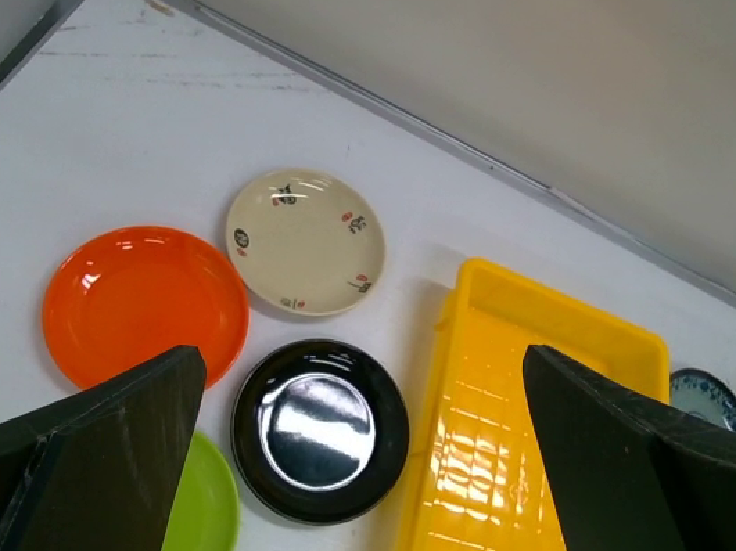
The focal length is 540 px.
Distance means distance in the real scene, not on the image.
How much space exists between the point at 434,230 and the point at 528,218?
13.3 centimetres

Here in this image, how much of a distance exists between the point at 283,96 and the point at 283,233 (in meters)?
0.16

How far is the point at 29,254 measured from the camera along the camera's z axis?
42.9 cm

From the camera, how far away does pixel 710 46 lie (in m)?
0.48

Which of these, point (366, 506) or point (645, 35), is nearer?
point (366, 506)

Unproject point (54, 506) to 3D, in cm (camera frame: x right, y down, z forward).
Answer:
(-4.9, 3.6, 8.4)

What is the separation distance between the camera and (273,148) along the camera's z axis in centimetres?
54.9

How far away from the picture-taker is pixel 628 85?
0.53 m

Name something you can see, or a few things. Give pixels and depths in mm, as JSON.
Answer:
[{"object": "black plate", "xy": [320, 432], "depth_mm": 446}]

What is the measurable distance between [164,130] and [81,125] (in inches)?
2.71

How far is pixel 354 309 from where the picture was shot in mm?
509

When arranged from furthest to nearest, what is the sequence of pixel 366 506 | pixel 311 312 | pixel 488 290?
pixel 488 290 → pixel 311 312 → pixel 366 506

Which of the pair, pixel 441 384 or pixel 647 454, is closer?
pixel 647 454

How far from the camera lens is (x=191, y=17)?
1.902 feet

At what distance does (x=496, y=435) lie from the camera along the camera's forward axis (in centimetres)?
50.6

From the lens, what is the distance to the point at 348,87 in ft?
2.03

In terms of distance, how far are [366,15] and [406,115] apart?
0.392 ft

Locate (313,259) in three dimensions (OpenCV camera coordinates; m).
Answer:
(-0.051, -0.015, 0.514)
